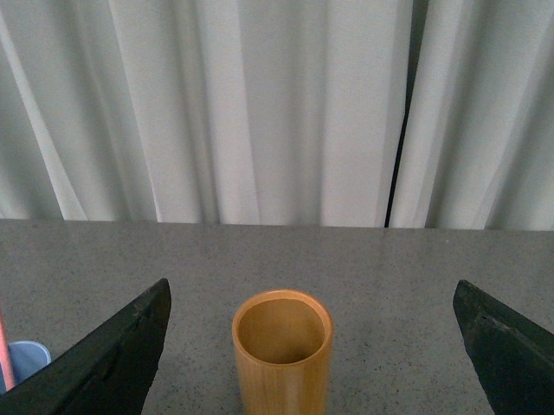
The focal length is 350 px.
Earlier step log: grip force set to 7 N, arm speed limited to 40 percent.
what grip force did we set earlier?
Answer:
The grip force was set to 7 N.
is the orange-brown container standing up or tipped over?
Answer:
It's standing upright.
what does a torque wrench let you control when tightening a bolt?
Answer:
The tightening torque applied
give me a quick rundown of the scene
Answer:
A grey tabletop sits in front of a pale curtain. An orange-brown cylindrical container is near the middle, and part of a blue container with a pink stick-like item by it shows at the left edge. Dark gripper parts come in from the lower sides.
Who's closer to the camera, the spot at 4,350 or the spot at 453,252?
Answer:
the spot at 4,350
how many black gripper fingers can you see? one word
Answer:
Two
